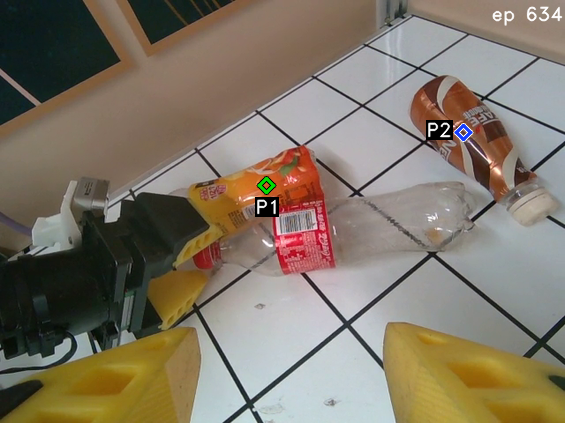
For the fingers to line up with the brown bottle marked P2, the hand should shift six inches right.
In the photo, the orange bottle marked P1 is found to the left of the gripper.
